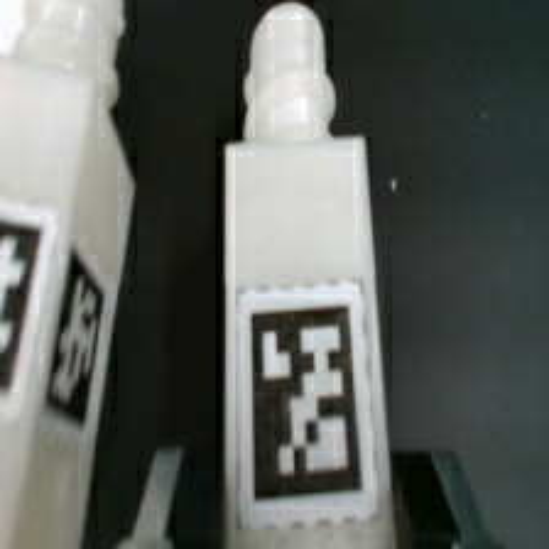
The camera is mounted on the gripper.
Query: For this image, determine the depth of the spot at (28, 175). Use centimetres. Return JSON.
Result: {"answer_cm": 8.2}
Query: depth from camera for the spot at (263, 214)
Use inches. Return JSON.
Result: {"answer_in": 3.0}
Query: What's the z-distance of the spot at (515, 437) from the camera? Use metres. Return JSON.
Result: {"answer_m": 0.108}
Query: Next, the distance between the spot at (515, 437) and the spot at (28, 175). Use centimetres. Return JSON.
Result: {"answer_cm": 12.7}
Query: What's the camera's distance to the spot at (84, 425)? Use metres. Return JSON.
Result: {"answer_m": 0.094}
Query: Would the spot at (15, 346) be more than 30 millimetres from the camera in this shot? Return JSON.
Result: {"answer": true}
